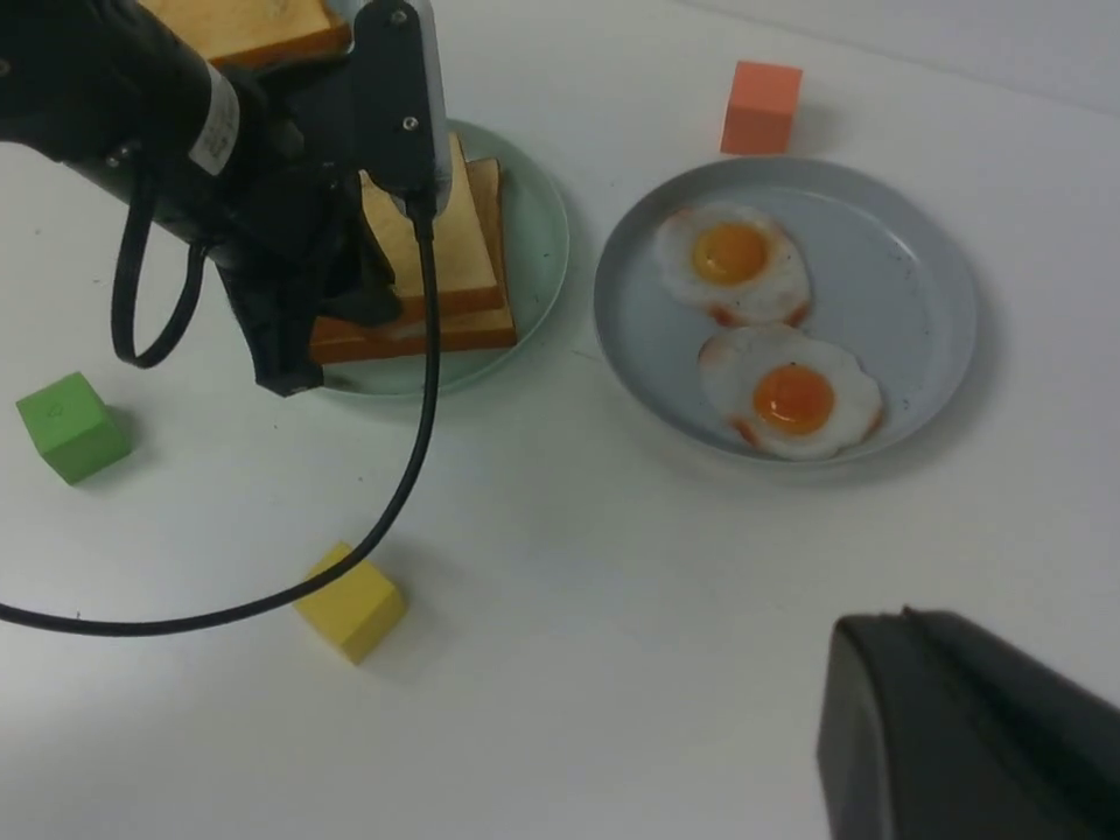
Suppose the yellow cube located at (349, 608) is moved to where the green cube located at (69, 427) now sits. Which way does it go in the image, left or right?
Left
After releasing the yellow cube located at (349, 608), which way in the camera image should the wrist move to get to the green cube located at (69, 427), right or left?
Left
